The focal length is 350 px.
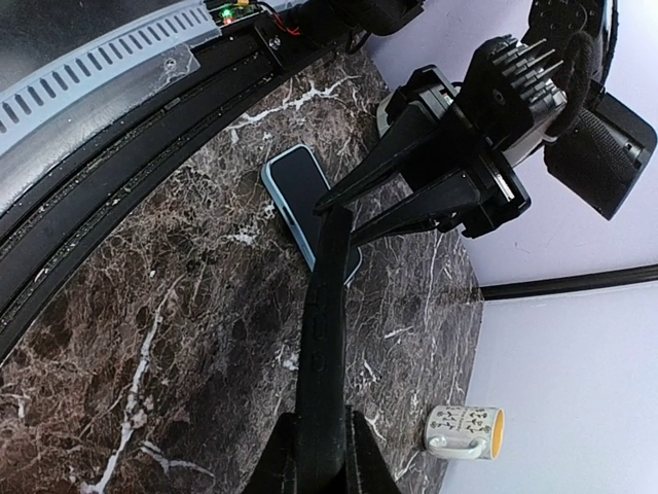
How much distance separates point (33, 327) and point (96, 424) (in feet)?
0.243

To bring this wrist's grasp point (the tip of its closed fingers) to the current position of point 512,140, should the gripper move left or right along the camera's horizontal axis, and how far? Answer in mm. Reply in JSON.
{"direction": "right", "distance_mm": 78}

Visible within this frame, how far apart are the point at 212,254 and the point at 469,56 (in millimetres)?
529

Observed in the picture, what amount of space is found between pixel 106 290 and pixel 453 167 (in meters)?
0.227

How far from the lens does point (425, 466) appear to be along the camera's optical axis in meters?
0.507

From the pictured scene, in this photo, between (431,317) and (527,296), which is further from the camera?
(527,296)

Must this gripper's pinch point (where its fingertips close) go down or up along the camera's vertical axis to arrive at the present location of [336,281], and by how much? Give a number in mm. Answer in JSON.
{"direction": "up", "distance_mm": 40}

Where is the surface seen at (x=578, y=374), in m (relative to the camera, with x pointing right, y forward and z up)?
(0.559, 0.584, -0.272)

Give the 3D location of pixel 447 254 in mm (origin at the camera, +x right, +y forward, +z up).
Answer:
(254, 666, -14)

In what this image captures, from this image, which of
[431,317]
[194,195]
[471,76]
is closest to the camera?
[471,76]

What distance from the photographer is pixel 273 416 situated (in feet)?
0.960

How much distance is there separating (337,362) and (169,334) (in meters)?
0.185

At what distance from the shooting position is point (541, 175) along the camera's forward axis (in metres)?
0.610

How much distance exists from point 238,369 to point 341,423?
219 millimetres

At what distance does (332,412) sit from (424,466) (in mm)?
572

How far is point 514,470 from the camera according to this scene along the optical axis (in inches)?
20.54

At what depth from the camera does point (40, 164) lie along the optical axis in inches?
6.77

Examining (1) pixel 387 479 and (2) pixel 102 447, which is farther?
(2) pixel 102 447

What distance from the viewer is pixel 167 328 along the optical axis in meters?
0.232

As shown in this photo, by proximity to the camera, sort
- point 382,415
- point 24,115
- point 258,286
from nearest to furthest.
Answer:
1. point 24,115
2. point 258,286
3. point 382,415

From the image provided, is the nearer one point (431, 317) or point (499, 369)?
point (431, 317)

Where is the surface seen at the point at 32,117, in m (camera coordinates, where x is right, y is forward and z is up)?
(-0.188, 0.166, 0.085)

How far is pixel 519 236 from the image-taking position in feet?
2.408

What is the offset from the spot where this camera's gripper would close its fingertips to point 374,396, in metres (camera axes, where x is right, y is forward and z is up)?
(0.070, 0.321, -0.136)

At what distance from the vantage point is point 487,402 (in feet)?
2.195

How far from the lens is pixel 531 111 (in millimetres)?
98

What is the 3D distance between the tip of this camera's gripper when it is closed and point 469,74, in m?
0.138
